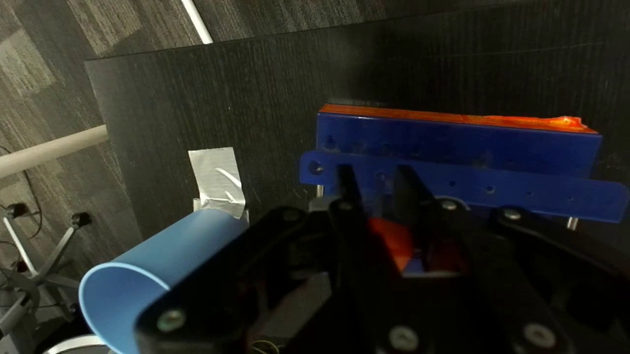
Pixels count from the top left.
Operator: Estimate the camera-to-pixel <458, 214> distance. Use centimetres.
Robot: 12.3 cm
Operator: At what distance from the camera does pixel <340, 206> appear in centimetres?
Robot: 12.7 cm
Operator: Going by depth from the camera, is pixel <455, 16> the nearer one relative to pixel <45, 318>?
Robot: Yes
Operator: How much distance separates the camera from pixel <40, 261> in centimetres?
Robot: 194.8 cm
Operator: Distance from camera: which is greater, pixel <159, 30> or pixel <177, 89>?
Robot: Pixel <159, 30>
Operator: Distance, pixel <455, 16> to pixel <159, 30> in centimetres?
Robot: 133.9 cm
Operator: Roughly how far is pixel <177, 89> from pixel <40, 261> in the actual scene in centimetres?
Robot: 218.3 cm
